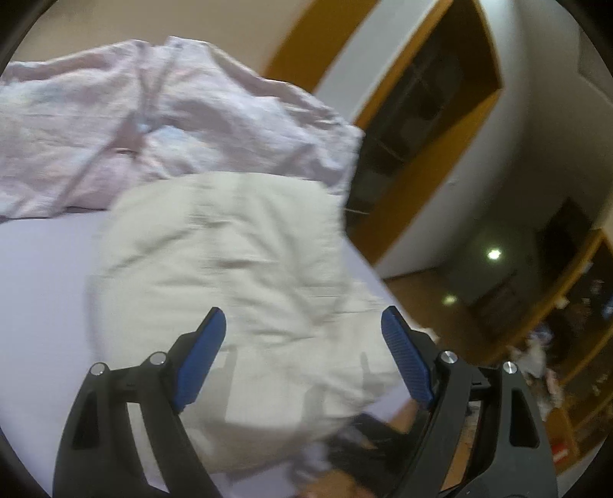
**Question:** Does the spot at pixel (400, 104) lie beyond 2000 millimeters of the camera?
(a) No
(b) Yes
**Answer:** a

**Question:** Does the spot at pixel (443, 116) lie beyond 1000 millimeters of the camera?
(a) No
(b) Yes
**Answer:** b

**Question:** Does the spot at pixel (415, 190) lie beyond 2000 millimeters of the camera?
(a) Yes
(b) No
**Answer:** b

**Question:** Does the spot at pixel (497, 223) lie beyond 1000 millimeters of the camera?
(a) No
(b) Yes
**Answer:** b

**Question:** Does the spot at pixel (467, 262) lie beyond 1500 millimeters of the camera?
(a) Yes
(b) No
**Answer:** a

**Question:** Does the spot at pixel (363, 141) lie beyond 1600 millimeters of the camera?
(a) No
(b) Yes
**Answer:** a

